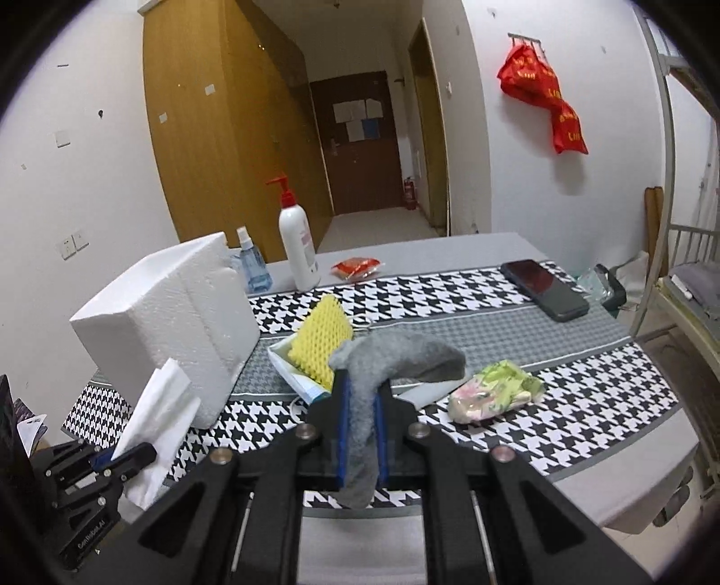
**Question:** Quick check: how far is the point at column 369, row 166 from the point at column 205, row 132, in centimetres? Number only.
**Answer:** 276.7

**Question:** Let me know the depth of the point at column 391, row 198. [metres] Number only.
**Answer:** 3.757

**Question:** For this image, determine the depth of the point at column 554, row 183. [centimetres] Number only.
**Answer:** 110.7

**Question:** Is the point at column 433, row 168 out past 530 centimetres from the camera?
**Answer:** No.

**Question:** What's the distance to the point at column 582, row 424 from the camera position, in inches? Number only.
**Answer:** 7.1

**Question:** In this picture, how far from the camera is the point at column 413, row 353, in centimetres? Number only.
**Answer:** 11.6

